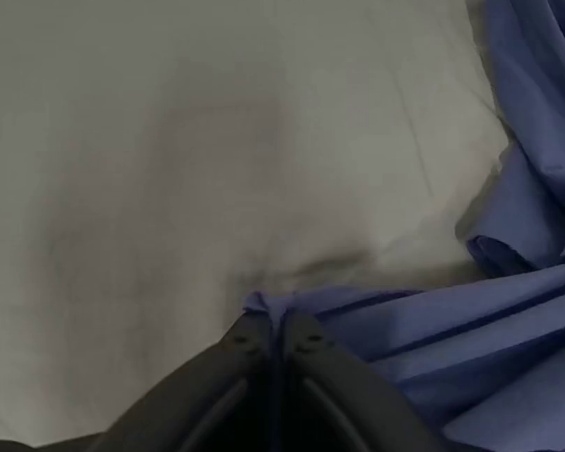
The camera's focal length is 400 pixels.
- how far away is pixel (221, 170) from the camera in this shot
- 13.5 centimeters
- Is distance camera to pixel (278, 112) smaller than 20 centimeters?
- yes
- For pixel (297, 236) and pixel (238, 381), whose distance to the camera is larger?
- pixel (297, 236)
